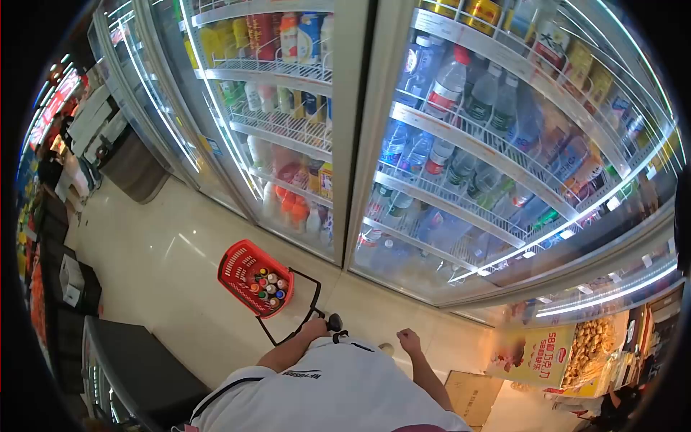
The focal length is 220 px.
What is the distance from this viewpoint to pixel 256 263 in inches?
55.40

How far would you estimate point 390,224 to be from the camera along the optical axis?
1053 mm

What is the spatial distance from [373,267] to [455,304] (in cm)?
70.5

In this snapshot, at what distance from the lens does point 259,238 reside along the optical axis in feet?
5.23

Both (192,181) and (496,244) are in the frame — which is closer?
(496,244)

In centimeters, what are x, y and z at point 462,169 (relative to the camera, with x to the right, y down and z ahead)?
(33.0, -15.2, 60.0)

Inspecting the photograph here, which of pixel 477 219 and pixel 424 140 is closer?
pixel 424 140

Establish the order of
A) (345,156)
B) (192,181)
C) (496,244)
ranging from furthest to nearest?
1. (192,181)
2. (496,244)
3. (345,156)

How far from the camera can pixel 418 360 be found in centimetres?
57.6

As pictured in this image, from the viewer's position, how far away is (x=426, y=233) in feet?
3.27

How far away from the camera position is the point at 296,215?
1.29 m

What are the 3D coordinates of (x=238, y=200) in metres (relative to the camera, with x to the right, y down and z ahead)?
(-0.665, -0.115, 1.154)

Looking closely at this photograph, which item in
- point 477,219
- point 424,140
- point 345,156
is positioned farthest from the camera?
point 477,219

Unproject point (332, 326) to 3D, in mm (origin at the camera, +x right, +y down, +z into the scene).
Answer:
(-71, 357, 679)

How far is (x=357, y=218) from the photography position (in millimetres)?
620

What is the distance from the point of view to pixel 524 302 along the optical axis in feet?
3.76

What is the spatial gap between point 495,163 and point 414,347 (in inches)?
23.93

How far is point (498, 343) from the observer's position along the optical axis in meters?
1.28

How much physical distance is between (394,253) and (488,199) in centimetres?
67.0

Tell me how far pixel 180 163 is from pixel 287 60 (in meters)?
1.44

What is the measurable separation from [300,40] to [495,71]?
54.6 centimetres

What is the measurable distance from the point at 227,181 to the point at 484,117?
3.687 feet

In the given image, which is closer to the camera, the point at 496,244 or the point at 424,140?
the point at 424,140
